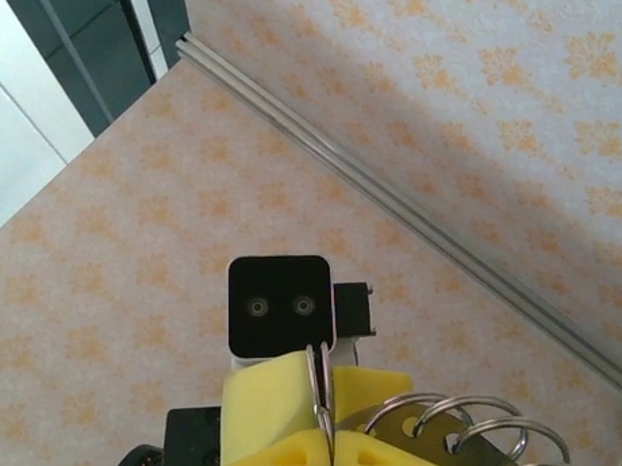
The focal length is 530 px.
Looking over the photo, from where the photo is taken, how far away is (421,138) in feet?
2.345

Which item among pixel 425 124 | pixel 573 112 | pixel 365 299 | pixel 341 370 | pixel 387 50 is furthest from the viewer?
pixel 425 124

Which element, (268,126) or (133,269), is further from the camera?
(268,126)

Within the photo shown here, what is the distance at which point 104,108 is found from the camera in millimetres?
2941

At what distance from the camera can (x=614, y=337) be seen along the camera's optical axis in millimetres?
760

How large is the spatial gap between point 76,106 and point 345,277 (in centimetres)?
240.0

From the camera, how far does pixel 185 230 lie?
0.840 meters

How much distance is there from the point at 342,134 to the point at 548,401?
0.531 m

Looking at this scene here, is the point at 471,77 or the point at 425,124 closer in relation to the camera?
the point at 471,77

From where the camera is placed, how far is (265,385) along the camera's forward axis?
12.1cm

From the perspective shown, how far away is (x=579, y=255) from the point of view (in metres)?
0.676

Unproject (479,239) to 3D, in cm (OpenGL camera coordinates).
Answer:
(26.2, -1.1, -81.1)

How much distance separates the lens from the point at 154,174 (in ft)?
2.836

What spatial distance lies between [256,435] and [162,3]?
10.727 feet

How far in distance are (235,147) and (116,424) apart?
46.1 cm

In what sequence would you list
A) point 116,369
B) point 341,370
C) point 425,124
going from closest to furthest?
point 341,370 < point 425,124 < point 116,369

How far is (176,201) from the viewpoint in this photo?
853mm

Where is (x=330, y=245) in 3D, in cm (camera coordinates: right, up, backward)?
(3.2, -2.0, -84.9)

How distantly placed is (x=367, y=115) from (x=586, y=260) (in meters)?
0.357

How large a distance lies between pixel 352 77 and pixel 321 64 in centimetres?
5.4

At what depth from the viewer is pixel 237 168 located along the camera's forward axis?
2.882 feet

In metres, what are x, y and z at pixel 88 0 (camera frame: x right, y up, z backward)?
(-1.158, 1.212, -2.859)

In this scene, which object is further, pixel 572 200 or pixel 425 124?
pixel 425 124
